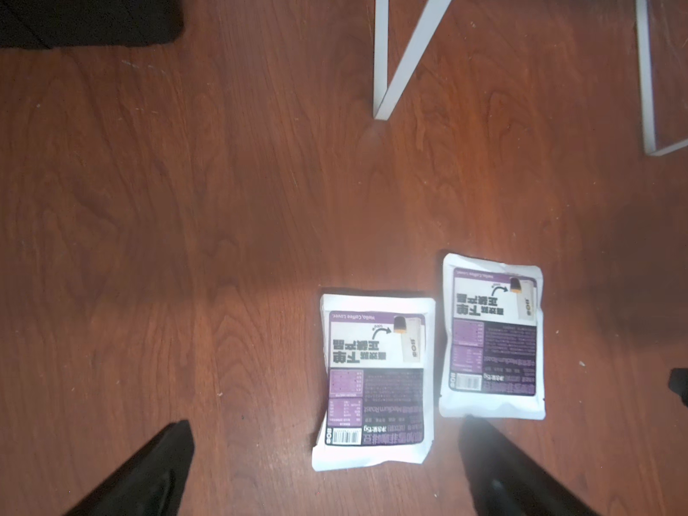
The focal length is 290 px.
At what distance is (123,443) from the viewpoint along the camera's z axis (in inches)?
7.68

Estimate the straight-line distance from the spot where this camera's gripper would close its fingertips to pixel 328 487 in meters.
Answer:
0.171

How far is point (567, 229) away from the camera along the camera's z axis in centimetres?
28.6

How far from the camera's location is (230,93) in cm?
23.6

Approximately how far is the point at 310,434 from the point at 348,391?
45 millimetres

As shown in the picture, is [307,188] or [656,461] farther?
[656,461]

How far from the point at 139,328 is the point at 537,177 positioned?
363 millimetres

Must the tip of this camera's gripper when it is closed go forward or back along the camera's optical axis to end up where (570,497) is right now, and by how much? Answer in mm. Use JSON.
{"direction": "back", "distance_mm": 29}

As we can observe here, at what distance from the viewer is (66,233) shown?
202 millimetres

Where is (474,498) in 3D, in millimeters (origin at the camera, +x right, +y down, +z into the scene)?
(40, 68, 88)

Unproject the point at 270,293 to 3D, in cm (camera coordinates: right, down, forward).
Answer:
(-5.9, 2.6, 22.6)

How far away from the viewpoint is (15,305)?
19.1 cm

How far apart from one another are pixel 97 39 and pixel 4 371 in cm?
23.0

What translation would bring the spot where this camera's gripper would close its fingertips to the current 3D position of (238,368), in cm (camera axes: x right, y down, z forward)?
(-7.6, 2.6, 12.2)

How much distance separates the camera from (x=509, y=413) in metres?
0.251

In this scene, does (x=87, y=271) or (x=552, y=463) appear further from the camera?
(x=552, y=463)

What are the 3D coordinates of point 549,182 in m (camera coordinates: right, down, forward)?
(0.194, -0.066, 0.288)

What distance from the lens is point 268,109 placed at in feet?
0.791

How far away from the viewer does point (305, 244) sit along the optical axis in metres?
0.235

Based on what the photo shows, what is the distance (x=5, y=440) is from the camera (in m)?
0.182

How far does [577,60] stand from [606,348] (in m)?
0.268

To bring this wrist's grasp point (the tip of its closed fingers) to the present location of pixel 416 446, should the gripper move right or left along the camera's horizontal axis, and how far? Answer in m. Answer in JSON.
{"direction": "right", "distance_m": 0.061}

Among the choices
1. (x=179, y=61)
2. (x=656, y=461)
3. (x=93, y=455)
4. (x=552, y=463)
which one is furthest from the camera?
(x=656, y=461)

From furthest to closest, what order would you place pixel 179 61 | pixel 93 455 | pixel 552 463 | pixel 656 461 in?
pixel 656 461
pixel 552 463
pixel 179 61
pixel 93 455

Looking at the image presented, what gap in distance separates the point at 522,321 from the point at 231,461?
260 mm

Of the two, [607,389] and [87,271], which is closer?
[87,271]

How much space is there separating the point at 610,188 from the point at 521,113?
11.3 cm
